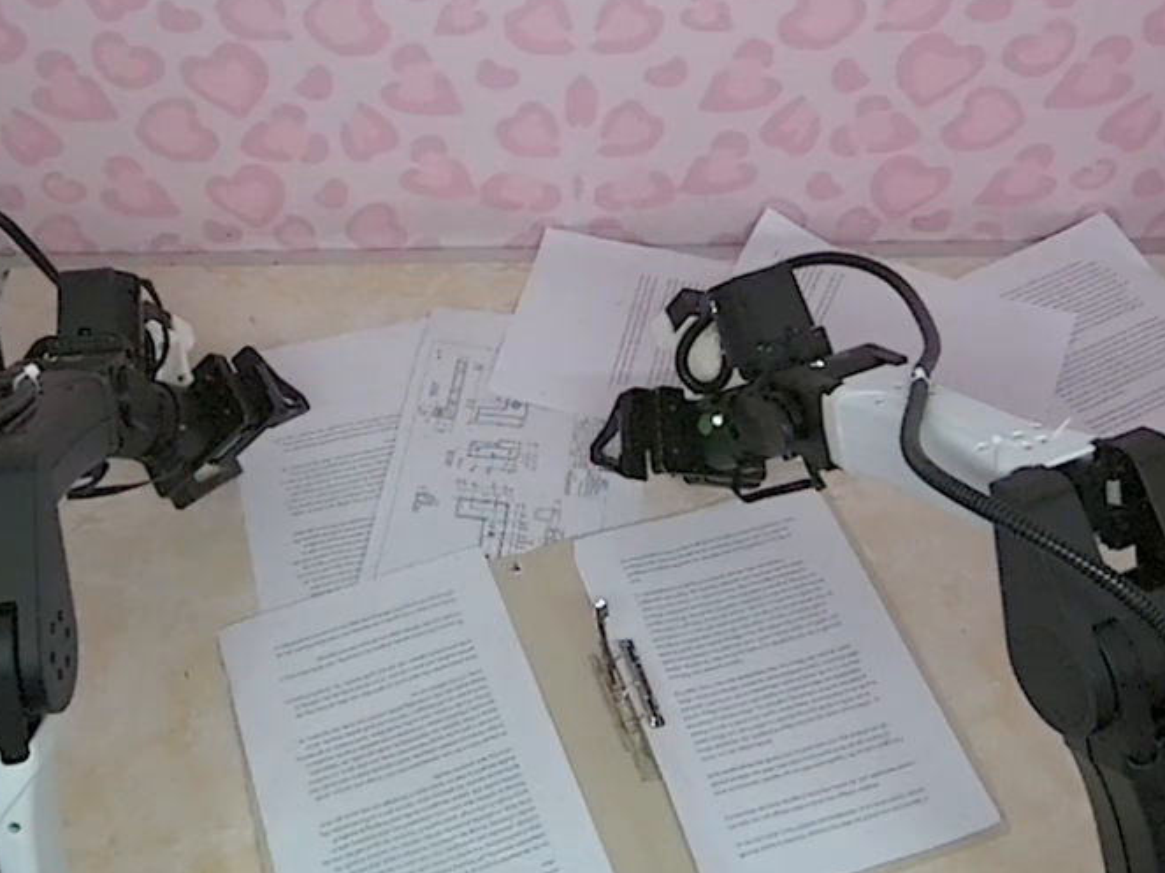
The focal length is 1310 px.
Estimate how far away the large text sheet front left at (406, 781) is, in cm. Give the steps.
Endpoints: (270, 832), (543, 730)
Physical span ≈ 20.0 cm
Span in the image = √((543 − 270)² + (832 − 730)²) = 291 px
Distance from the camera = focal length × physical span ÷ span in the image = 1310 × 20.0 ÷ 291 = 90.0 cm
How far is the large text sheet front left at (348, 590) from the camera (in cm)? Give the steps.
Endpoints: (217, 631), (480, 550)
Physical span ≈ 20.7 cm
Span in the image = √((480 − 217)² + (631 − 550)²) = 275 px
Distance from the camera = focal length × physical span ÷ span in the image = 1310 × 20.7 ÷ 275 = 98.6 cm
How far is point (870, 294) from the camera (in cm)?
120.7
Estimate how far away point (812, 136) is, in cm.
117.0
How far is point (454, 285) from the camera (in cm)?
121.8
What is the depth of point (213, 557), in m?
1.03
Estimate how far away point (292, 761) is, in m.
0.92
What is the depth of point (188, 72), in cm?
111.9
